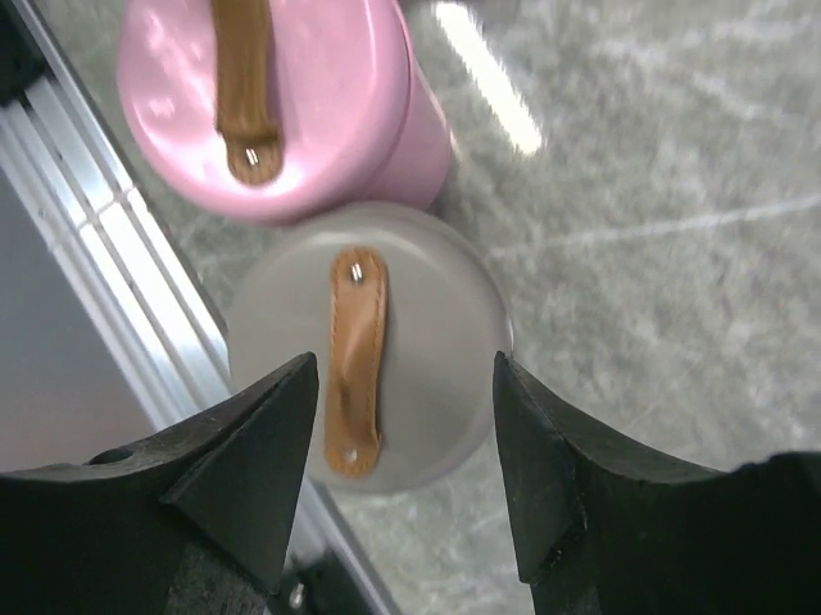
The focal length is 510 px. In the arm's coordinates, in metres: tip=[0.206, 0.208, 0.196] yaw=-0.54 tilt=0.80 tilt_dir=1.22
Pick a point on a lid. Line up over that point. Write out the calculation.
Lid: pixel (445, 314)
Where the gripper would land: (417, 353)
Error right in the image ≈ 0.009 m
Error up in the image ≈ 0.014 m
Image right, in the arm's axes = (cos(yaw), sin(yaw)) = (cos(-0.54), sin(-0.54)) = (0.858, -0.514)
Image up, in the arm's axes = (-sin(yaw), cos(yaw)) = (0.514, 0.858)
Move = error right · image right + error up · image up = 0.009 · (0.858, -0.514) + 0.014 · (0.514, 0.858) = (0.015, 0.007) m
Goal = tip + move = (0.206, 0.208) + (0.015, 0.007) = (0.221, 0.215) m
Length of the move = √(0.015² + 0.007²) = 0.017 m
Already lined up (within 0.02 m)? 0.017 < 0.02, so yes
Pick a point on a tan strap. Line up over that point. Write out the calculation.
Tan strap: pixel (357, 269)
Where the gripper would land: (417, 353)
Error right in the image ≈ -0.020 m
Error up in the image ≈ 0.028 m
Image right, in the arm's axes = (cos(yaw), sin(yaw)) = (cos(-0.54), sin(-0.54)) = (0.858, -0.514)
Image up, in the arm's axes = (-sin(yaw), cos(yaw)) = (0.514, 0.858)
Move = error right · image right + error up · image up = -0.020 · (0.858, -0.514) + 0.028 · (0.514, 0.858) = (-0.003, 0.034) m
Goal = tip + move = (0.206, 0.208) + (-0.003, 0.034) = (0.203, 0.242) m
Length of the move = √((-0.003)² + 0.034²) = 0.034 m
Already lined up (within 0.02 m)? 0.034 ≥ 0.02, so no
